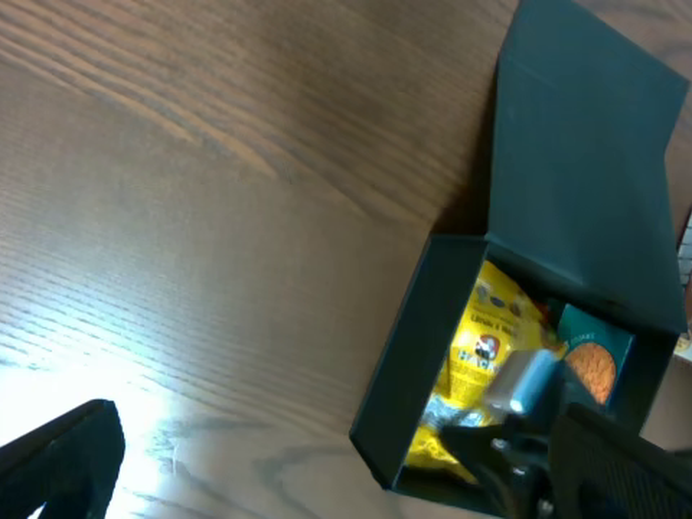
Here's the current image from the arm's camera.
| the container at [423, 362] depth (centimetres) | 33.0 |
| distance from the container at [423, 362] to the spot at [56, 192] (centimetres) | 27.6 |
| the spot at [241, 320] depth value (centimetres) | 35.2 |
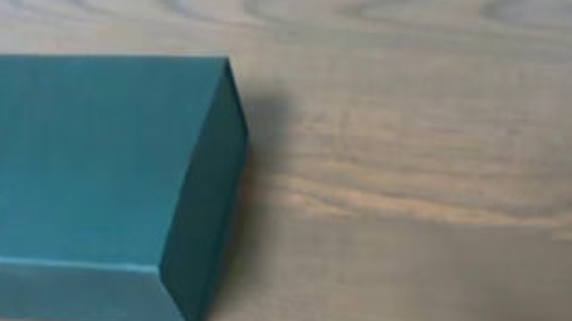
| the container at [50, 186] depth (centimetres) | 38.2 |
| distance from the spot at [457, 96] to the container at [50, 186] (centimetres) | 32.3 |
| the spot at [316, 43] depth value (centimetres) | 57.4 |
